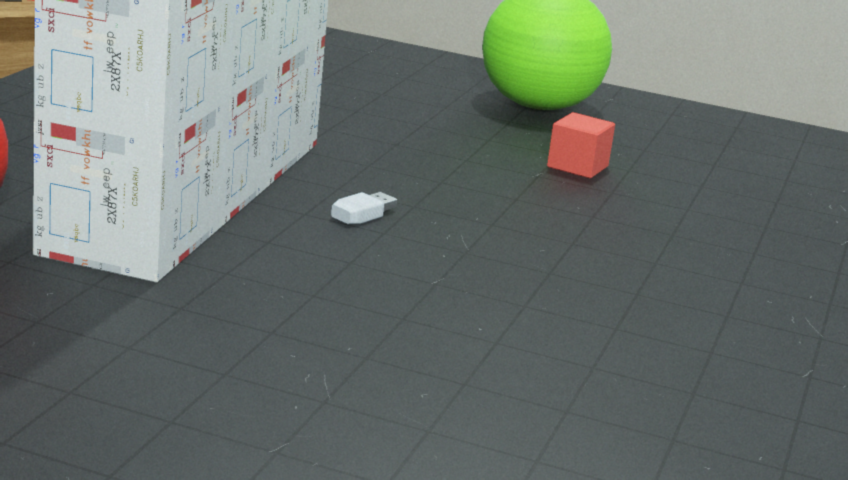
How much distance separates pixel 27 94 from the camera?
0.86 metres

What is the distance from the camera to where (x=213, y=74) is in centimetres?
66.0

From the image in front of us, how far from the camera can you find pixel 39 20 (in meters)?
0.62

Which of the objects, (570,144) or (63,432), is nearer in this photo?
(63,432)

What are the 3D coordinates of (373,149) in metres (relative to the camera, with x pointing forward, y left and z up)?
(0.836, 0.028, 0.051)

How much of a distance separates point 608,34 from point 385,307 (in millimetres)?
339

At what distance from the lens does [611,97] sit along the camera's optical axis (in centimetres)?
98.2

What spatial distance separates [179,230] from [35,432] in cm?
15.6

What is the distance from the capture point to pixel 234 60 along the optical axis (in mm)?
682

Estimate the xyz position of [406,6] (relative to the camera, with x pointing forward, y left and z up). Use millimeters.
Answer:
(3336, 39, 522)

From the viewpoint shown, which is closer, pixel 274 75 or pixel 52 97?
pixel 52 97

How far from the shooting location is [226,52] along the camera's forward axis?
0.67 meters

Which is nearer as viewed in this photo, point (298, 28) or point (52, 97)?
point (52, 97)

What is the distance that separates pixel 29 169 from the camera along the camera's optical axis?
2.469 ft

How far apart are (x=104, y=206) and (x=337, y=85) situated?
0.32 m

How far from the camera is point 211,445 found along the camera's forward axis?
0.53 metres

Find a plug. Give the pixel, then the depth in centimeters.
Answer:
[362,207], 73.0 centimeters

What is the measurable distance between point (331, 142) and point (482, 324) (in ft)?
0.76
